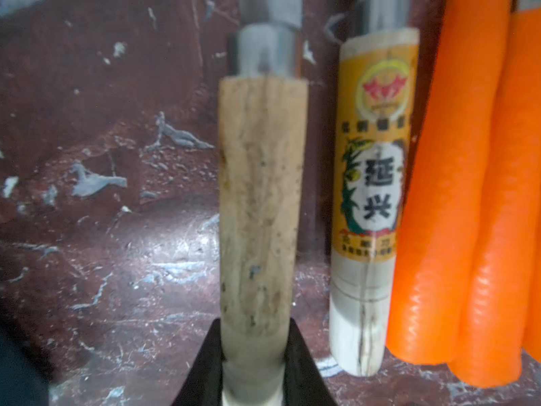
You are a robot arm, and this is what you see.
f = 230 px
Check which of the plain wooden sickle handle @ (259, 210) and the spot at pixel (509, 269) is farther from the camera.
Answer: the spot at pixel (509, 269)
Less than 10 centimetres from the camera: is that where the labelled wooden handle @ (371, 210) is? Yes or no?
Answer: yes
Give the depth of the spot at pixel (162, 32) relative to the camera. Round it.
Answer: 7 centimetres
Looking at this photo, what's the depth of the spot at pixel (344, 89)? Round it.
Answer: 7 centimetres
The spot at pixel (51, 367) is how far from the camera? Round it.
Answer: 14 centimetres
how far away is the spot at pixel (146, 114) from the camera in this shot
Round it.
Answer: 8 centimetres
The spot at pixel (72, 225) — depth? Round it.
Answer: 10 centimetres
